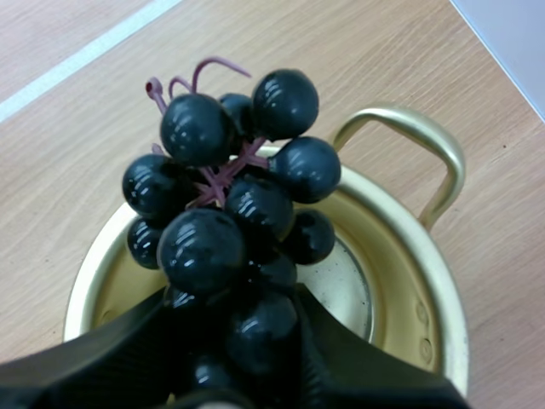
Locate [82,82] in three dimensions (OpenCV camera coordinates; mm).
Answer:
(-134, -87, 228)

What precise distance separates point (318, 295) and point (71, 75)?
0.736 feet

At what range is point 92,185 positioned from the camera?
0.722 feet

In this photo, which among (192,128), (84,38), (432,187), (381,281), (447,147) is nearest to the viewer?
(192,128)

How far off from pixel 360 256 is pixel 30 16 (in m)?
0.282

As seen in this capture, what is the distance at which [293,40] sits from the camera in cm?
21.8

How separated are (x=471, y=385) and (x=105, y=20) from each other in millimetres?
334

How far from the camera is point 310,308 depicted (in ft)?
0.329

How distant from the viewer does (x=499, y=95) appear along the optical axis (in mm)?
204

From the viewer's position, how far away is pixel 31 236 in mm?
220

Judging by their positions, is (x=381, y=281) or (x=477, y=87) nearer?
(x=381, y=281)

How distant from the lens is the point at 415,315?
0.470 feet

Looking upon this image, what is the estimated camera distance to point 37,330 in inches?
8.42

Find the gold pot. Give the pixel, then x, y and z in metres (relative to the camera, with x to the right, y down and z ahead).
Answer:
(401, 256), at (0.051, 0.020, 0.134)

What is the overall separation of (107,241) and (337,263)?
0.126 meters

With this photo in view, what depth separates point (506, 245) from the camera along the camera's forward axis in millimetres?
196

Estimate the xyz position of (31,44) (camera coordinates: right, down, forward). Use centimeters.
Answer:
(-17.3, -11.6, 23.4)

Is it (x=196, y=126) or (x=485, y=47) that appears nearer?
(x=196, y=126)
